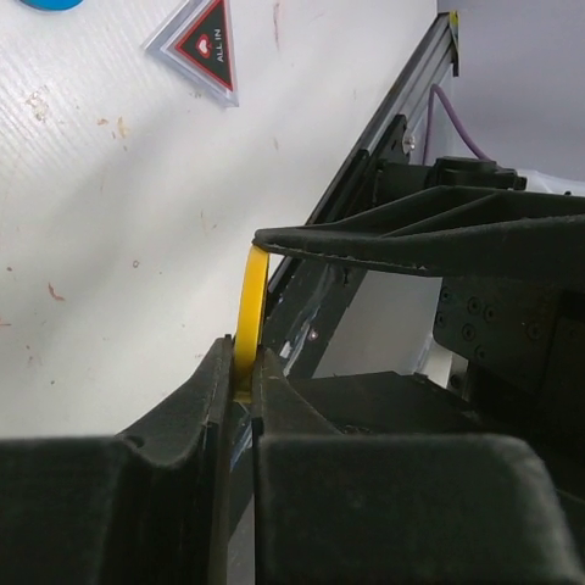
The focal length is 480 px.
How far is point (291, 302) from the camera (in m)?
0.433
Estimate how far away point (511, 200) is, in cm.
15.0
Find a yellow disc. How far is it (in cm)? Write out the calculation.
Position in the image: (256, 277)
Endpoints: (238, 400), (260, 249)
Size in the image = √((260 - 238)² + (400 - 249)²) = 153 px
Real size ≈ 4.4 cm
Depth = focal length · real size / size in the image = 480 · 4.4 / 153 = 13.8 cm
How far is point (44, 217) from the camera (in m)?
0.218
